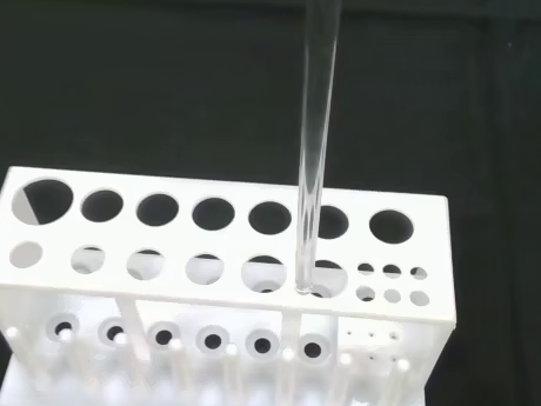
Which one is deeper in the image, the point at (418, 335) or the point at (458, 221)? Reply in plain English. When the point at (458, 221) and the point at (418, 335) are compared by camera distance, the farther is the point at (458, 221).
Guess how far the point at (268, 15) is from the lens. I need it in meters. Reply in plain English. From the lens, the point at (268, 15) is about 0.583 m away.
Of the two, the point at (488, 373) and the point at (512, 139), which one is farther back? Reply in plain English. Between the point at (488, 373) and the point at (512, 139), the object deeper in the scene is the point at (512, 139).
In this picture, how far from the camera is the point at (522, 46), in meters? Reply in plain English. From the viewpoint of this photo, the point at (522, 46) is 0.567 m away.
